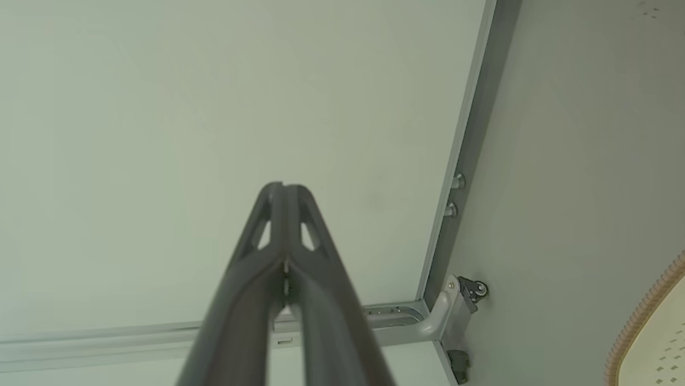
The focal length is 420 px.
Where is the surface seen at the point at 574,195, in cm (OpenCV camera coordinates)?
(36.1, 0.2, 72.6)

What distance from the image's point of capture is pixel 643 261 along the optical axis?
624 millimetres

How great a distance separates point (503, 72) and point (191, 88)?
606 mm

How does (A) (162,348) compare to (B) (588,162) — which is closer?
(B) (588,162)

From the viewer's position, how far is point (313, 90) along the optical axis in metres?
0.79

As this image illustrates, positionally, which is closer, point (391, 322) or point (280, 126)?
point (280, 126)

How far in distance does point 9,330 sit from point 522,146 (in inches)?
51.02

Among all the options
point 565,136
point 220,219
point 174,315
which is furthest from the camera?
point 174,315

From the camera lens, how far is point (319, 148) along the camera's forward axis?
2.833 feet

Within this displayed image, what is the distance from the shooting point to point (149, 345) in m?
1.04

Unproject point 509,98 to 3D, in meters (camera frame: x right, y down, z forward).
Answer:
(0.316, -0.183, 0.854)

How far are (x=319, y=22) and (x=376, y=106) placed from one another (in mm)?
203

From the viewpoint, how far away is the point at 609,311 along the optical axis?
689mm

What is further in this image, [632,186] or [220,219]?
[220,219]

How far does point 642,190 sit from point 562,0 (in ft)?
1.03

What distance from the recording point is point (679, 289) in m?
0.41

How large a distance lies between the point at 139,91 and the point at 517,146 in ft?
2.35

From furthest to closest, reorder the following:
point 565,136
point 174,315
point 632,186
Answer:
point 174,315 → point 565,136 → point 632,186

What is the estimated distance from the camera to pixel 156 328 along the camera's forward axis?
107.9cm

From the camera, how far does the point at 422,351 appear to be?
1078mm

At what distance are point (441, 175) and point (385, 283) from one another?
34.6 cm

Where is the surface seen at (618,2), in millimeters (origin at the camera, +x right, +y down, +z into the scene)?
(367, -257, 600)

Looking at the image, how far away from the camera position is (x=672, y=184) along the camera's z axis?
1.864 feet
